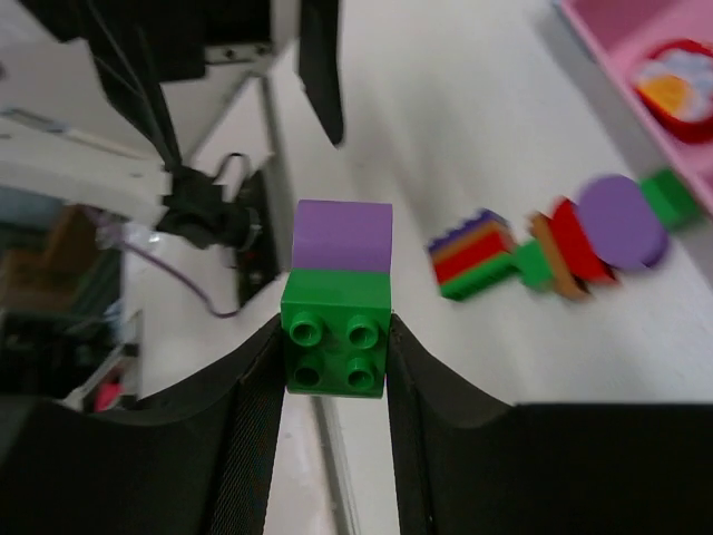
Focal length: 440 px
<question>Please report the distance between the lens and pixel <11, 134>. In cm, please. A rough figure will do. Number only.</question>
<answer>42</answer>
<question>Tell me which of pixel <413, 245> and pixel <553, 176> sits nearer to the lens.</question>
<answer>pixel <553, 176></answer>
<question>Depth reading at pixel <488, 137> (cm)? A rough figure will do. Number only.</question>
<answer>39</answer>
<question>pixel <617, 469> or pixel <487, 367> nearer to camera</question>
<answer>pixel <617, 469></answer>
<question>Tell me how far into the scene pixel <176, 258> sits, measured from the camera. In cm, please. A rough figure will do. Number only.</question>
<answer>85</answer>
